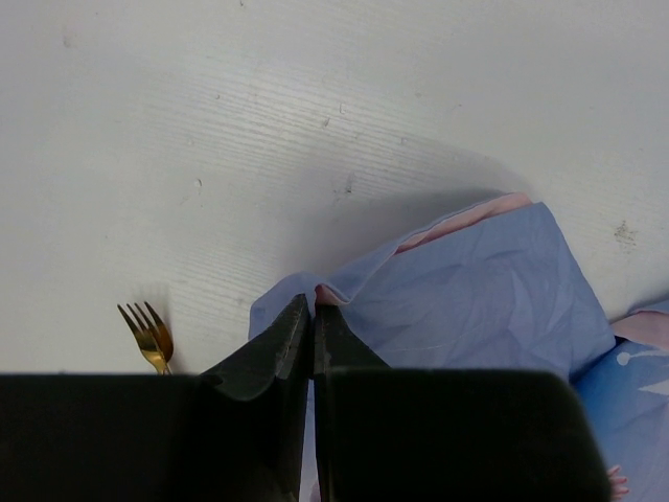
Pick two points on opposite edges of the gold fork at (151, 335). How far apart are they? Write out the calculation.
Real size ≈ 2.3 cm
Opposite edges: (137, 343), (166, 328)
Size in pixels = √((166 − 137)² + (343 − 328)²) = 33 px
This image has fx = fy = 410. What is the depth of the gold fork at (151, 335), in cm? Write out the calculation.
Distance from the camera = focal length × real size ÷ size in pixels = 410 × 2.3 ÷ 33 = 28.6 cm
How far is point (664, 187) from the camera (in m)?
0.27
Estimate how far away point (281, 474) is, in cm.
7.1
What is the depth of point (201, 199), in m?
0.26
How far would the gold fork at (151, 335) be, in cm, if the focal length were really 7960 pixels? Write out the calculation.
Distance from the camera = focal length × real size ÷ size in pixels = 7960 × 2.3 ÷ 33 = 554.8 cm
